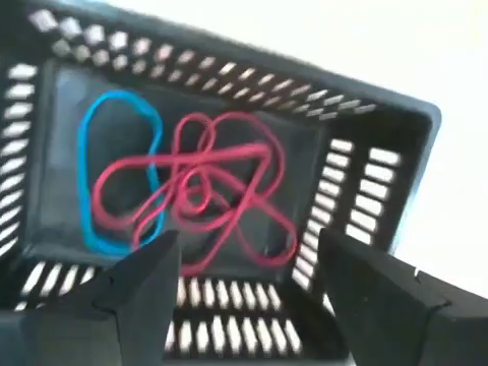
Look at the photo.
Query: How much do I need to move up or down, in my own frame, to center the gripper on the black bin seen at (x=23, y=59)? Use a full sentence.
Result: In the wrist view, the vertical jog that puts the tool tip in line with the black bin seen at (x=23, y=59) is 5.8 centimeters up.
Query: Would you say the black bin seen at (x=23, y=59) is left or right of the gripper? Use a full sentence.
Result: The lateral correction needed for the black bin seen at (x=23, y=59) is to the left.
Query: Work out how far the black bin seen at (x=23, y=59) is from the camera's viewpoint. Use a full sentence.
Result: Relative to the camera, the black bin seen at (x=23, y=59) sits at a depth of 11.3 centimeters.
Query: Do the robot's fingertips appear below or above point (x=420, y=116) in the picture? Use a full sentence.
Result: The robot's fingertips appear below point (x=420, y=116) in the picture.
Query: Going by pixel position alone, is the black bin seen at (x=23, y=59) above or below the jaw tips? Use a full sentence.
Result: The black bin seen at (x=23, y=59) appears above the jaw tips in the shot.
